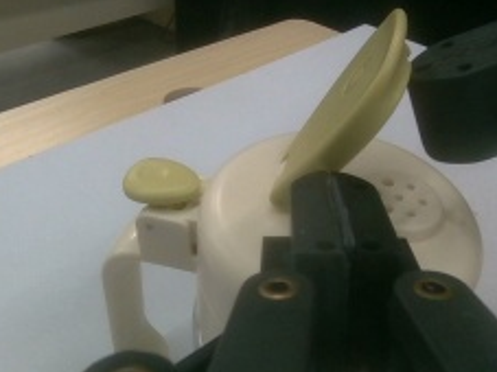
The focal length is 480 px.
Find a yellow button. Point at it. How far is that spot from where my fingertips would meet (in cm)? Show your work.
Where the fingertips would meet: at (323, 215), depth: about 11.4 cm
Yellow button: at (160, 182), depth: about 13.7 cm
Ahead = object depth - fingertip depth = 13.7 - 11.4 = 2.3 cm
Right of the fingertips: about -4.5 cm
Down from the fingertips: about -0.8 cm
Straight-line distance = sqrt(ahead^2 + right^2 + down^2) = sqrt(2.3^2 + (-4.5)^2 + (-0.8)^2) = 5.1 cm
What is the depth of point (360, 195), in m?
0.094
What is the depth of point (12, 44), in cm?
136.4
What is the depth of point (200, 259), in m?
0.115
